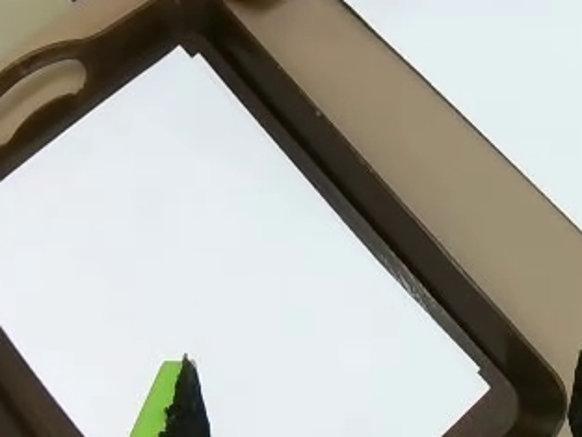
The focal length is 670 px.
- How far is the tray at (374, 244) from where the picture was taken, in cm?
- 42.6 cm
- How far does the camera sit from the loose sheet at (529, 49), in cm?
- 47.5 cm
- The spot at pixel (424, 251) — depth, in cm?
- 41.5 cm
